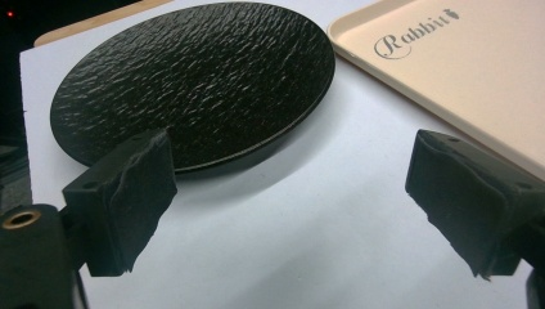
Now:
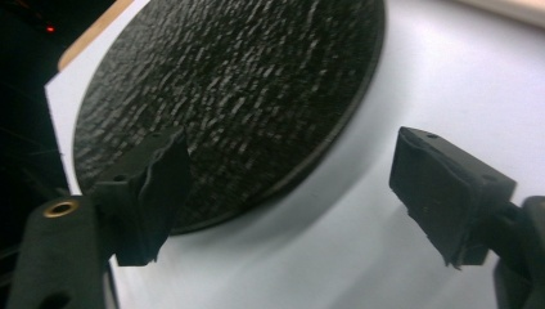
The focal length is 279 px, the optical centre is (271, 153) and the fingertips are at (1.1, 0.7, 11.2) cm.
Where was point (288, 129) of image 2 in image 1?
[254, 124]
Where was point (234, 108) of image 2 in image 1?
[213, 106]
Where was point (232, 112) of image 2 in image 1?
[210, 108]
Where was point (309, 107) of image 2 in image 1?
[272, 113]
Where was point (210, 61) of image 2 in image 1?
[200, 71]
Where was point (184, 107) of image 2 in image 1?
[170, 97]
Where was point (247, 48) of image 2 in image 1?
[232, 69]
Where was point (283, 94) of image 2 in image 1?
[254, 103]
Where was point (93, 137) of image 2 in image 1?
[75, 98]
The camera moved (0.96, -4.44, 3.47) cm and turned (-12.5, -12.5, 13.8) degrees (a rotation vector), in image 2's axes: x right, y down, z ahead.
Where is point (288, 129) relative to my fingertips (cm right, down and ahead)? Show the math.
Same point in image 1: (254, 124)
Lens distortion: small
Without the rotation = (254, 124) rotated by (12.5, 12.5, -13.8) degrees = (301, 58)
Shift in y = 58 − 129 = -71 px
Pixels from centre = 58 − 153 = -95 px
Depth = (focal length × move down − pixels from centre × move ahead) / shift = (279 × (-4.44) − (-95) × 3.47) / (-71) = (-1238.76 − (-329.65)) / (-71) = -909.11 / (-71) = 12.8 cm
Right of the camera = (x − centre x) × depth / focal length = (288 − 271) × 12.8 / 279 = 0.8 cm
Down from the camera = (y − centre y) × depth / focal length = (129 − 153) × 12.8 / 279 = -1.1 cm
From the fingertips = (right, down, depth) − fingertips = (0.8, -1.1, 12.8) − (1.1, 0.7, 11.2) = (-0.3, -1.8, 1.6) cm
Between the fingers? no
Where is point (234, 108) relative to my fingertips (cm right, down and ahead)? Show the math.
Same point in image 1: (213, 106)
Lens distortion: small
Without the rotation = (213, 106) rotated by (12.5, 12.5, -13.8) degrees = (256, 51)
Shift in y = 51 − 108 = -57 px
Pixels from centre = 51 − 153 = -102 px
Depth = (focal length × move down − pixels from centre × move ahead) / shift = (279 × (-4.44) − (-102) × 3.47) / (-57) = (-1238.76 − (-353.94)) / (-57) = -884.82 / (-57) = 15.5 cm
Right of the camera = (x − centre x) × depth / focal length = (234 − 271) × 15.5 / 279 = -2.1 cm
Down from the camera = (y − centre y) × depth / focal length = (108 − 153) × 15.5 / 279 = -2.5 cm
From the fingertips = (right, down, depth) − fingertips = (-2.1, -2.5, 15.5) − (1.1, 0.7, 11.2) = (-3.2, -3.2, 4.3) cm
Between the fingers? no
